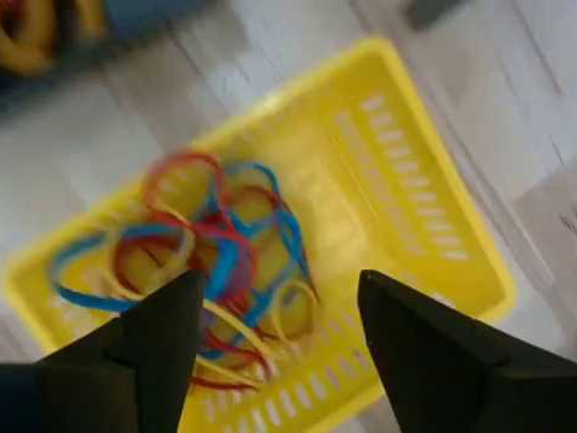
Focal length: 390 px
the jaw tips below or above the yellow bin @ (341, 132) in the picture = below
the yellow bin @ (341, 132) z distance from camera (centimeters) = 18
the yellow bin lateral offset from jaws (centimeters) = right by 3
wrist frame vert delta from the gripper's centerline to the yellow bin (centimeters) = up by 3
